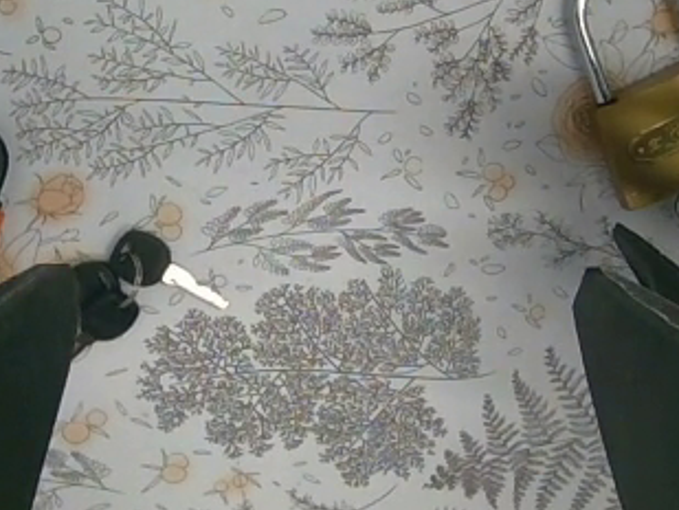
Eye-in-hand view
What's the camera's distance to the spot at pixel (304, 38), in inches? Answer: 13.7 in
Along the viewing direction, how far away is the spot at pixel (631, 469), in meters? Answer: 0.128 m
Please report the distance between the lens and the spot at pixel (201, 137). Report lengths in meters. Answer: 0.354 m
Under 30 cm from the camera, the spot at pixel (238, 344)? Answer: nope
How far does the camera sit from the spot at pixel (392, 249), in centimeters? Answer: 38.4 cm
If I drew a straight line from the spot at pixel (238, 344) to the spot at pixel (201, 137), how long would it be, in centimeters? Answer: 9.3 cm
